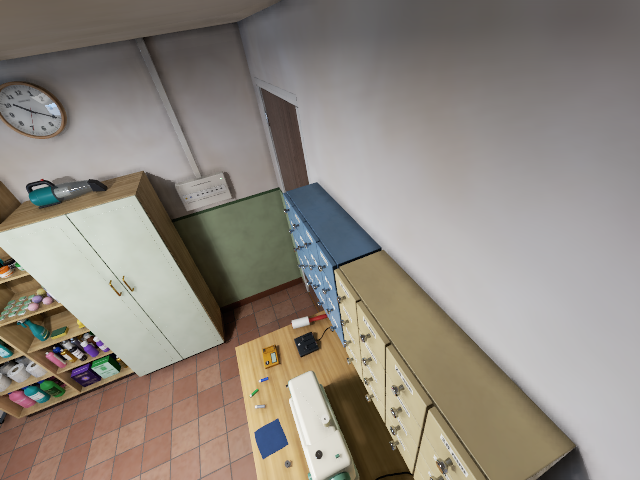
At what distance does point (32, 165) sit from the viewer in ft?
5.771

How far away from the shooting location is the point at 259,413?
1.338 metres

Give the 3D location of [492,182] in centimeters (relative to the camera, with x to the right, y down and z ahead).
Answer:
(25.7, -8.6, 42.0)

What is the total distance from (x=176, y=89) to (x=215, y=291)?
1776 mm

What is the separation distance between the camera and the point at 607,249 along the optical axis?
0.311 meters

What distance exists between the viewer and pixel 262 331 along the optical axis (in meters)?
2.727

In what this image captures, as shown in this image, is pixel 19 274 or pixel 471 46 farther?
pixel 19 274

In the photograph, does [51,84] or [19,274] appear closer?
[51,84]

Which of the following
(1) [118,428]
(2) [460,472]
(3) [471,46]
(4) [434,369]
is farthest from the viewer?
(1) [118,428]

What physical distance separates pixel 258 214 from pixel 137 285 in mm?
1062

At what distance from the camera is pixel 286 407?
1.343m

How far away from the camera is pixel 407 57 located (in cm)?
49.7

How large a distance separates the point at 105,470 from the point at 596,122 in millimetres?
3025

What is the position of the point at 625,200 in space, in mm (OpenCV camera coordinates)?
(306, -40, 282)

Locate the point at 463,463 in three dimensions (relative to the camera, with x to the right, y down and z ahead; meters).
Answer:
(0.224, 0.349, 0.440)

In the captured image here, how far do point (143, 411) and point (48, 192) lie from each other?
1.786 meters

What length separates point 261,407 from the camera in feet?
4.425

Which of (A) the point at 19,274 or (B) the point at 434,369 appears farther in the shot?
(A) the point at 19,274

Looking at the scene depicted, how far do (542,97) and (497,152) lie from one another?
85mm

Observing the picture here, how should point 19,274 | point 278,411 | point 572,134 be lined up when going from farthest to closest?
point 19,274 > point 278,411 > point 572,134

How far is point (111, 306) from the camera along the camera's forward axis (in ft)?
6.496

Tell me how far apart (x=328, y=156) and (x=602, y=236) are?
83.8 cm

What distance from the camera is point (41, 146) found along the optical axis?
67.99 inches
